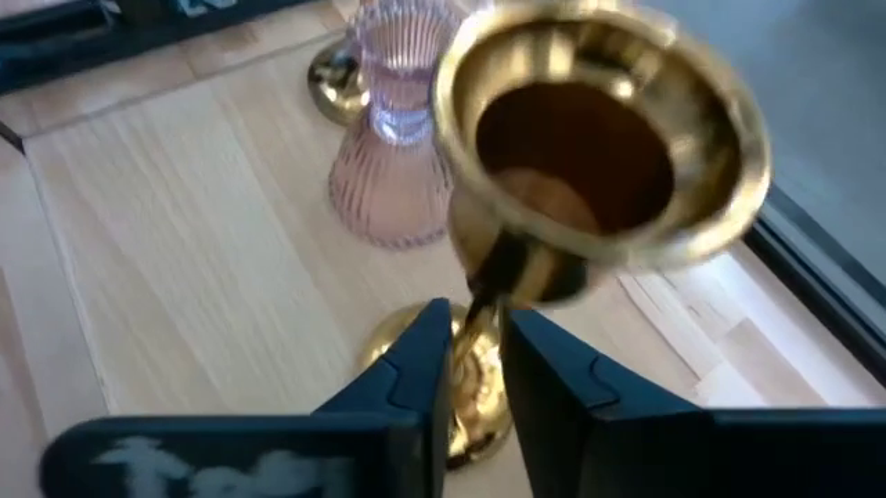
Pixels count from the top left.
**Question:** How far forward along the gripper's pointing direction does the brass holder at (339, 94) sit relative to the gripper's fingertips?
**Answer:** 6.0 inches

**Question:** I need to point straight at the brass holder at (339, 94). How much left/right, how much up/down?
**Answer:** left 2.5 inches / up 1.9 inches

